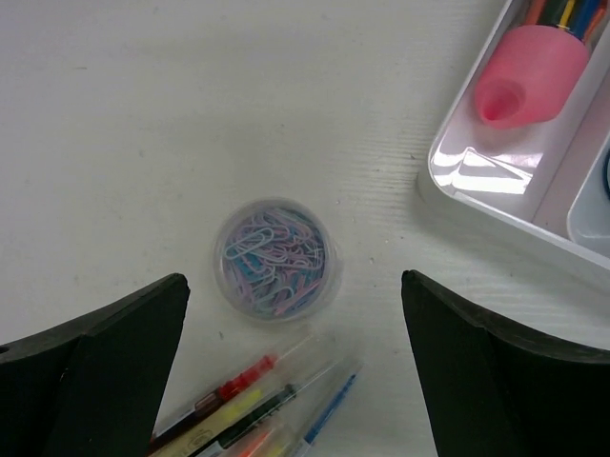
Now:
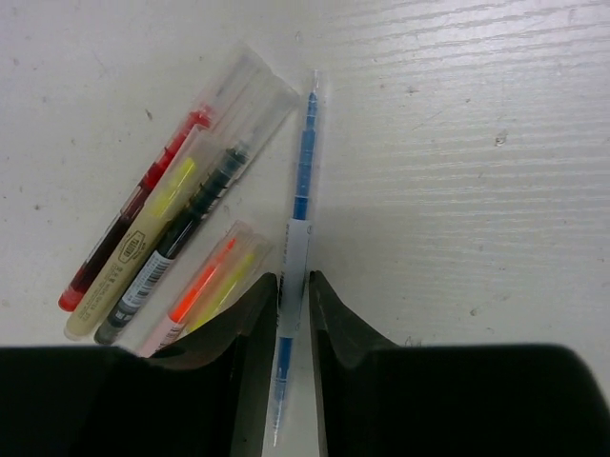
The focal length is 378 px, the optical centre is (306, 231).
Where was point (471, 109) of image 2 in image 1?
hidden
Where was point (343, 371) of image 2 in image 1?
on the gripper
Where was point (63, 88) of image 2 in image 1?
hidden
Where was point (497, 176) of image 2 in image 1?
hidden
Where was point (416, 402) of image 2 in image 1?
on the gripper
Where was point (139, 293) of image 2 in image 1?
out of view
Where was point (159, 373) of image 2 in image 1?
on the gripper
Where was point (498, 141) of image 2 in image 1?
hidden
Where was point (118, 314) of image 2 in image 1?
out of view
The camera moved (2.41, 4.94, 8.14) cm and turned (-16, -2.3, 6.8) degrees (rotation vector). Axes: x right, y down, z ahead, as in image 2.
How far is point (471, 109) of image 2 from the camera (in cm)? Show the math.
Same point in image 1: hidden, so can't triangulate
Depth by eye ≈ 13.0 cm
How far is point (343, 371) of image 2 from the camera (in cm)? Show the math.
Same point in image 1: it moves with the camera, so can't triangulate
Depth by eye ≈ 4.1 cm
